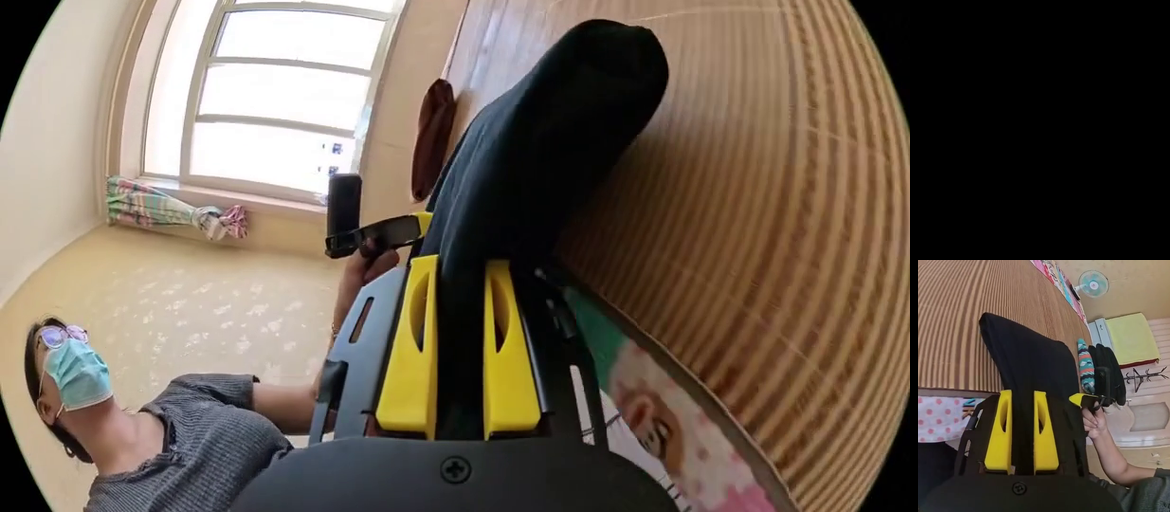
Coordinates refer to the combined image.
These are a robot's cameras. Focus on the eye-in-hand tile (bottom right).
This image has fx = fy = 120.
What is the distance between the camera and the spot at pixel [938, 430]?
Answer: Roughly 17.0 cm.
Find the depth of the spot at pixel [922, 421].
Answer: Close to 14.3 cm.
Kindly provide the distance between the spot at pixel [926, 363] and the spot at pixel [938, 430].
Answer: roughly 13.3 cm
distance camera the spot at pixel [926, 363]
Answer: About 15.2 cm from the camera.
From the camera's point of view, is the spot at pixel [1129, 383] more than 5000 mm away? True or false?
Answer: False.
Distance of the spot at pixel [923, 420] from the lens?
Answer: About 14.5 cm from the camera.
